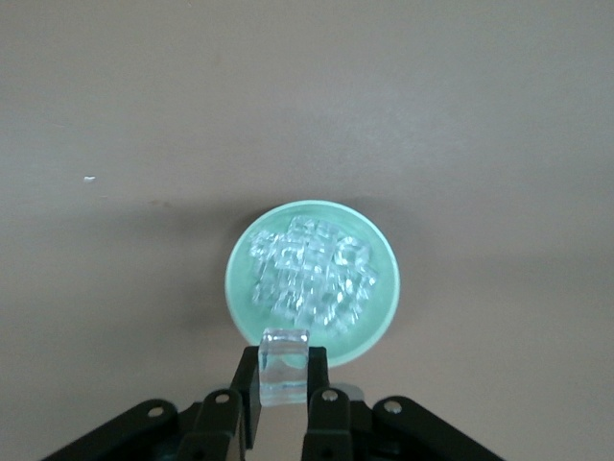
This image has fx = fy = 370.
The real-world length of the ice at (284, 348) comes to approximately 31 mm.
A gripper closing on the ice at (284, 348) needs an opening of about 18 mm.
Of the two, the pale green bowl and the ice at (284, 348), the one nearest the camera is the ice.
